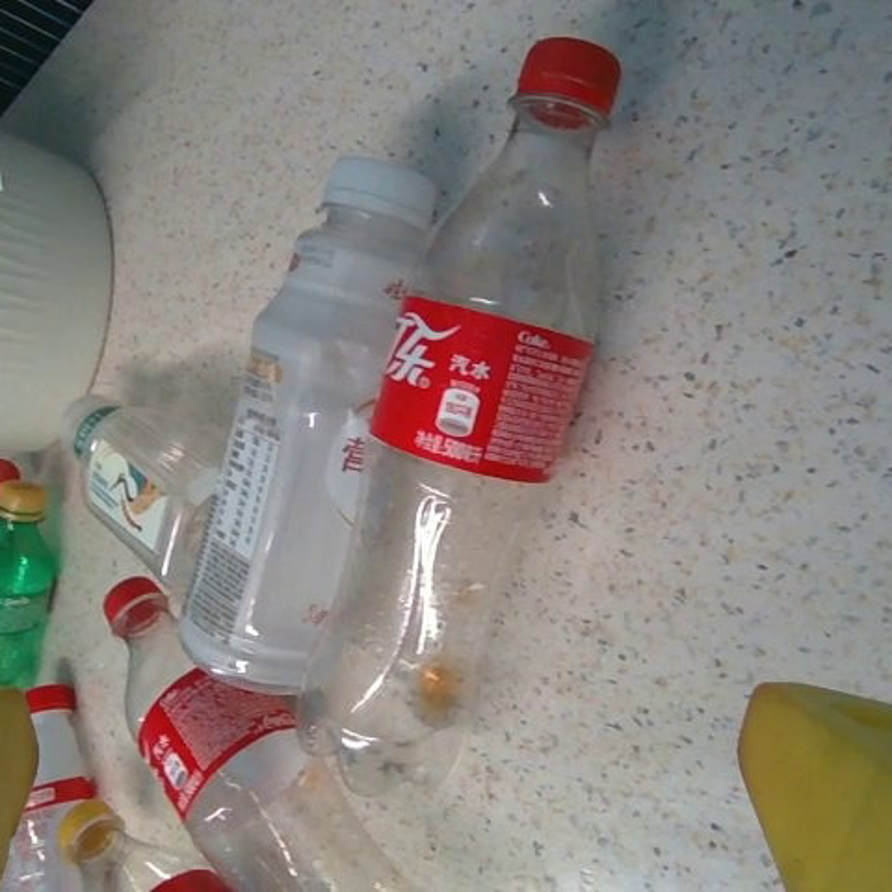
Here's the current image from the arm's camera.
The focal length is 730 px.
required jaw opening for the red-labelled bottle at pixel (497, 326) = 0.058 metres
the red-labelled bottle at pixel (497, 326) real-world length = 0.245 metres
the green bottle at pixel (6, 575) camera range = 0.478 metres
